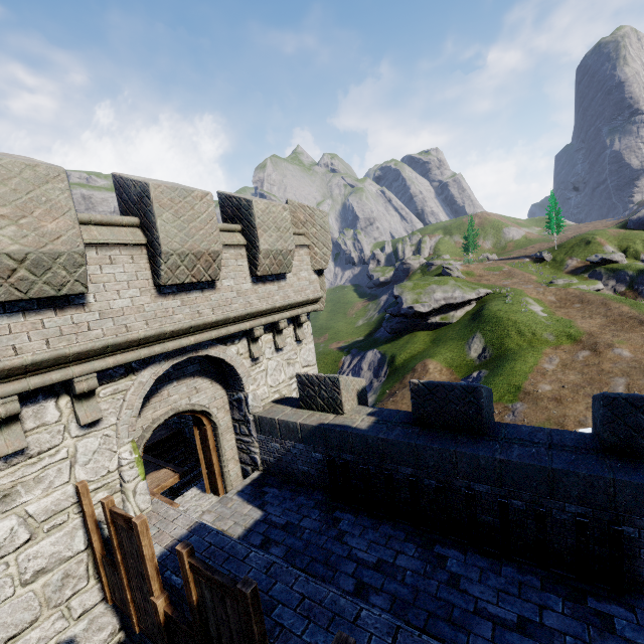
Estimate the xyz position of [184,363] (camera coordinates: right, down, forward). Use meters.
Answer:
(-3.37, 1.03, 7.91)

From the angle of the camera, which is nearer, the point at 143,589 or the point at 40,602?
the point at 143,589

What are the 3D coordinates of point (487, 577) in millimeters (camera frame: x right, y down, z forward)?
(2604, 4014, 5066)

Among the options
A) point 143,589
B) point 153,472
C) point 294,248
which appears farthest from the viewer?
point 153,472

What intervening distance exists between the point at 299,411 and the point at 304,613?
4.59 m

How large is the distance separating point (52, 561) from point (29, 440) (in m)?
2.02

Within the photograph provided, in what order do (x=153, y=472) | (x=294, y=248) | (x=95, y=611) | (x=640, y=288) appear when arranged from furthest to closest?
(x=640, y=288)
(x=153, y=472)
(x=294, y=248)
(x=95, y=611)

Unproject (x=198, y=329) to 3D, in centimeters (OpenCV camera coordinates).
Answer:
(-266, 16, 696)

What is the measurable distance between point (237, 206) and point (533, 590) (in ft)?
30.0

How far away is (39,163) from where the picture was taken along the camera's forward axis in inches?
174

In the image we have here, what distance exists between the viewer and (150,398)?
7.19 metres

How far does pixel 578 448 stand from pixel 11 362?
8.59 m

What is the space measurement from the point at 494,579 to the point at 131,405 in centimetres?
684

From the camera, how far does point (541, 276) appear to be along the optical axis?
51281 millimetres

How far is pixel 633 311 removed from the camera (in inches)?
1332

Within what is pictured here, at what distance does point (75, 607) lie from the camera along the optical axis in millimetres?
5352

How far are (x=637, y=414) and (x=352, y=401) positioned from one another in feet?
16.6

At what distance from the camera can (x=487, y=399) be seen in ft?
20.5

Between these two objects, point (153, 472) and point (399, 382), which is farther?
point (399, 382)

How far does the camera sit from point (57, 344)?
16.0ft

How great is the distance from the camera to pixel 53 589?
5.12 meters

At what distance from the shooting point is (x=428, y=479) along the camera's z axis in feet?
19.9

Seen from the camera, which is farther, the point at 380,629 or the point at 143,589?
the point at 143,589
